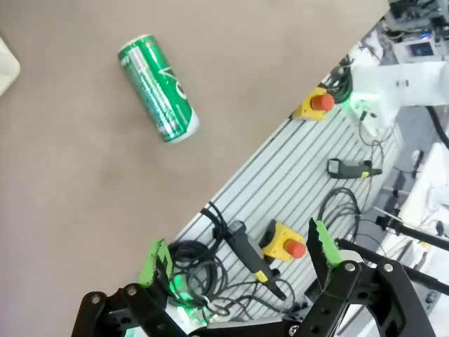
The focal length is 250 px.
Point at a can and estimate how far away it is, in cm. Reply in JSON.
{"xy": [158, 90], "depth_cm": 27.7}
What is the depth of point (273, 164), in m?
0.58
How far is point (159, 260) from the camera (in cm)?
12.6
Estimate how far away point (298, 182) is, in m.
0.62
